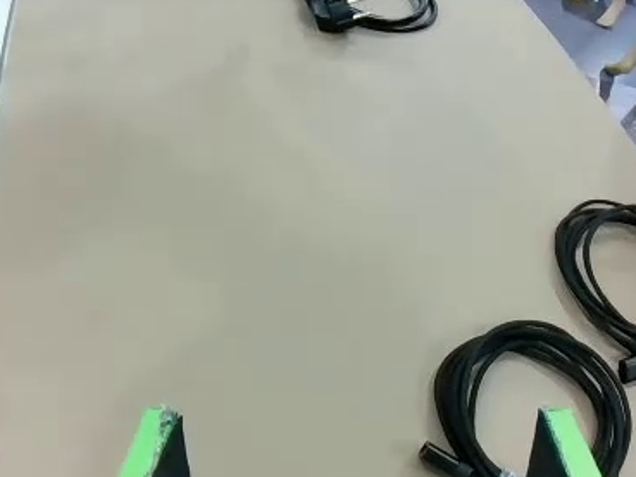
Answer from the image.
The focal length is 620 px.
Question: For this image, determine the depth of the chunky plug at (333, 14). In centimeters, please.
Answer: Judging by eye, the chunky plug at (333, 14) is 57.2 cm from the camera.

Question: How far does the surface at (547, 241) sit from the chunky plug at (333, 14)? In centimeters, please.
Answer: Measured point to point, the chunky plug at (333, 14) and the surface at (547, 241) are 29.1 cm apart.

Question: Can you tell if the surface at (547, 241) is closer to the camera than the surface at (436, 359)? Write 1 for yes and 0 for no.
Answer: 0

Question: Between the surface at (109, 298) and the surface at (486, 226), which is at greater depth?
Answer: Comparing the surface at (486, 226) and the surface at (109, 298), the more distant object is the surface at (486, 226).

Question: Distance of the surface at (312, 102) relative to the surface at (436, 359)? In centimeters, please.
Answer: Straight-line distance, the surface at (436, 359) to the surface at (312, 102): 24.6 cm.

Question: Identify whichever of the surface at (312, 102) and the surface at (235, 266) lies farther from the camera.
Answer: Between the surface at (312, 102) and the surface at (235, 266), the one lying at greater depth is the surface at (312, 102).

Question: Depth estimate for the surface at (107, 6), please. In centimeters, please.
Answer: From where the picture was taken, the surface at (107, 6) is about 55.9 cm away.

